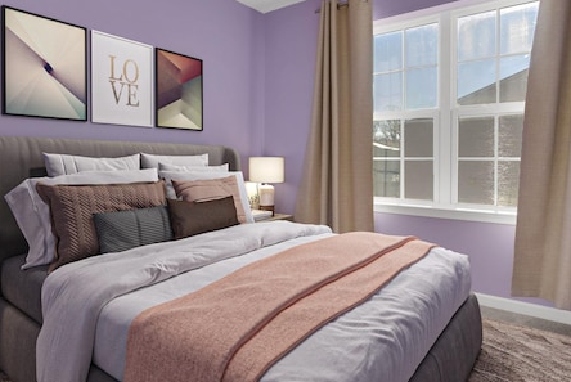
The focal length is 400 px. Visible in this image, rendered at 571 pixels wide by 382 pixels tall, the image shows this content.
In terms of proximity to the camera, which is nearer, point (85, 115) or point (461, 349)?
point (461, 349)

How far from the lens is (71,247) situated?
1.84 meters

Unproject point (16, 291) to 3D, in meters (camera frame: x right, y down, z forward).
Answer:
(-1.31, 0.49, 1.87)

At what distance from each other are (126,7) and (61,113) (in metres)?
0.99

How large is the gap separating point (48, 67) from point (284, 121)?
7.49ft

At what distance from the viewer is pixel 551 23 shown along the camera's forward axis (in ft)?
8.81

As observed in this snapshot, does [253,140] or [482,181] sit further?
[253,140]

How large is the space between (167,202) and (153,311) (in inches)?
44.3

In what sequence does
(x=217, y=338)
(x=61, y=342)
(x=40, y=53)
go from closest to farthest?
(x=217, y=338) < (x=61, y=342) < (x=40, y=53)

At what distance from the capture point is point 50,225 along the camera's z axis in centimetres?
191

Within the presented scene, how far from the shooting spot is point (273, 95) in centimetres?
417

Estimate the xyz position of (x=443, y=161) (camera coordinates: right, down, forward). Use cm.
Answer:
(130, -26, 340)

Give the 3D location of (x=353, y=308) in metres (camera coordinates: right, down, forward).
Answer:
(0.22, 0.39, 1.40)

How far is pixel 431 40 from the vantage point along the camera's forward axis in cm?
341

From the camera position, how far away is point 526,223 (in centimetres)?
287

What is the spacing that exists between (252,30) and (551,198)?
303 cm

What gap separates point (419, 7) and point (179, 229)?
268 centimetres

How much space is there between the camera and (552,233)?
2822 mm

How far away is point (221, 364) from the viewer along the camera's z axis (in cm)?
104

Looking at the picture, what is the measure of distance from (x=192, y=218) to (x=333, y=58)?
212 centimetres

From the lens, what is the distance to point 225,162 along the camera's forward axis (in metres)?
3.60

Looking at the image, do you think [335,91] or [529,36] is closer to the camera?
[529,36]

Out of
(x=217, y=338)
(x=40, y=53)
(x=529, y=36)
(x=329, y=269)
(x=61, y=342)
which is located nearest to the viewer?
(x=217, y=338)
